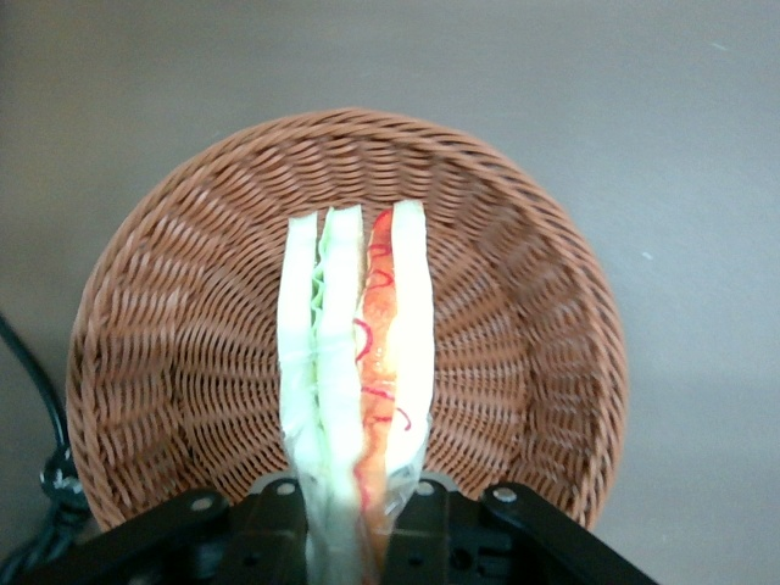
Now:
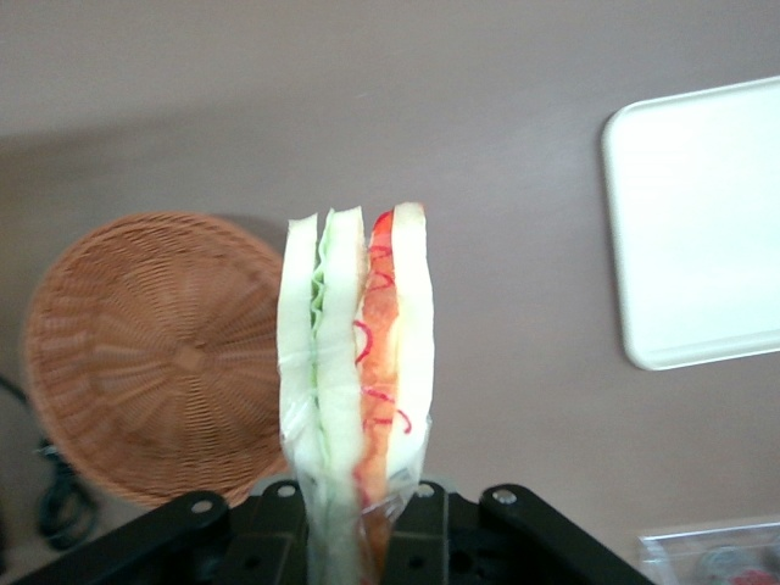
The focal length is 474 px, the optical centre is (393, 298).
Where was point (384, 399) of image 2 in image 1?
moved
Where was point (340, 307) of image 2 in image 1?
moved
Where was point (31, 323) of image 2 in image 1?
[117, 249]
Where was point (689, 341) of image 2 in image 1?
out of view
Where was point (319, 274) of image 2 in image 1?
moved
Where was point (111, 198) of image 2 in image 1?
[292, 98]
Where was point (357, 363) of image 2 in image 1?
moved
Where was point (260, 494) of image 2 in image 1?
on the gripper
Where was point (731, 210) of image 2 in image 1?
out of view
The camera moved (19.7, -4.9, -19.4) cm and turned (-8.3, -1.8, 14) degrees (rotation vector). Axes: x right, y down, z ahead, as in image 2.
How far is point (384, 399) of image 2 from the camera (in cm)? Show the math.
Match in image 1: it moved, so can't triangulate
Depth by eye: about 11.9 cm
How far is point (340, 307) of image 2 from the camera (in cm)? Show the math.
Match in image 1: it moved, so can't triangulate
Depth by eye: about 12.8 cm
